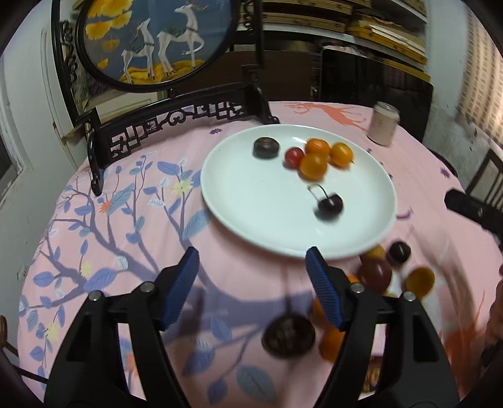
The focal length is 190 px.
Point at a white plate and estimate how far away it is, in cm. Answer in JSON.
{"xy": [251, 201], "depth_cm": 23.3}
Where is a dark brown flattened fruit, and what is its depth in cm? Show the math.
Location: (266, 147)
Edges: (253, 146), (279, 150)
Size in pixels = √((279 − 253)² + (150 − 146)²) = 26 px
True size ≈ 4.0 cm
Distance from the camera = focal length × true size / size in pixels = 190 × 4.0 / 26 = 29.2 cm
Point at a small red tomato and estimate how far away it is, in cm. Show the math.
Location: (294, 157)
Edges: (288, 168), (298, 147)
Size in pixels = √((298 − 288)² + (168 − 147)²) = 23 px
True size ≈ 3.3 cm
Distance from the camera = focal length × true size / size in pixels = 190 × 3.3 / 23 = 27.3 cm
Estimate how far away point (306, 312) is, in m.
0.144
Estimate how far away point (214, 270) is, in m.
0.175
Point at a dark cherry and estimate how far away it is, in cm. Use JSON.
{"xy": [329, 206], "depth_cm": 19.6}
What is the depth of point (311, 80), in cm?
92.5
